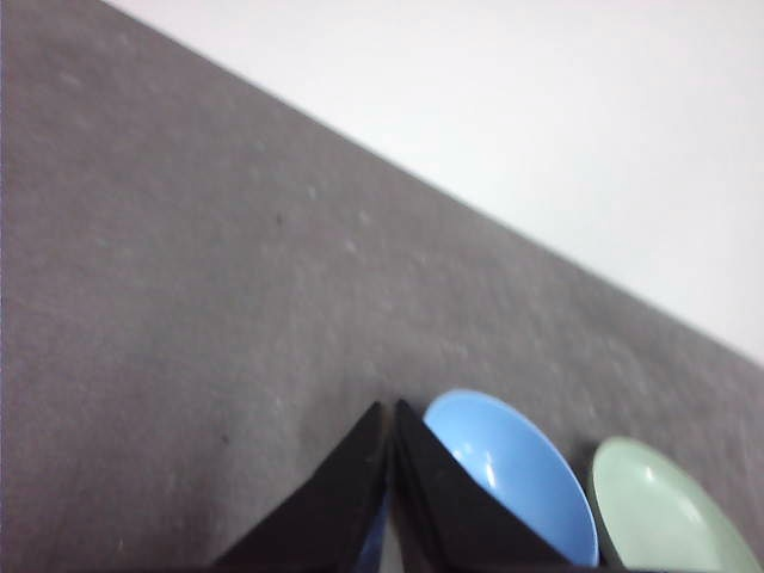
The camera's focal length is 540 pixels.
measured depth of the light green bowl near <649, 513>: 50 cm.
